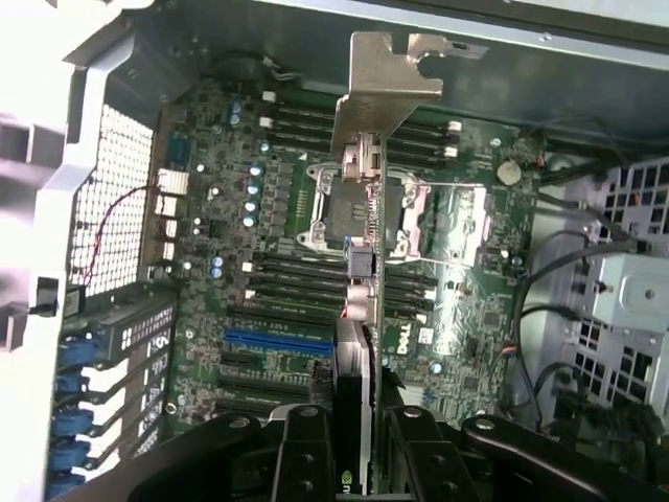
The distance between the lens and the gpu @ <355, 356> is 13 cm.
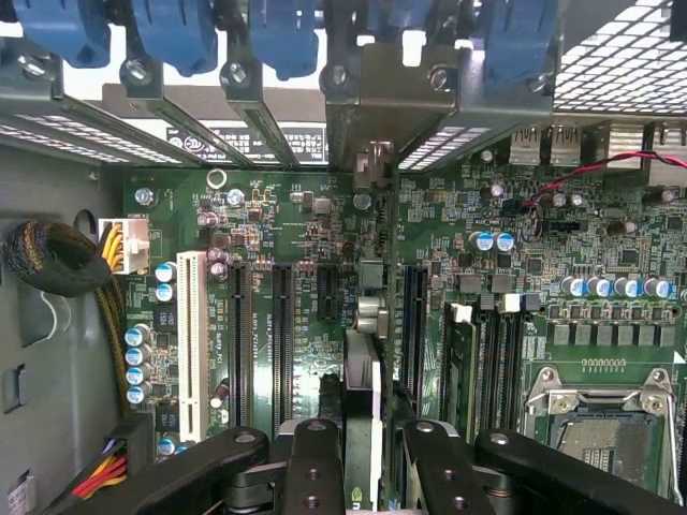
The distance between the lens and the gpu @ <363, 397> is 13 cm.
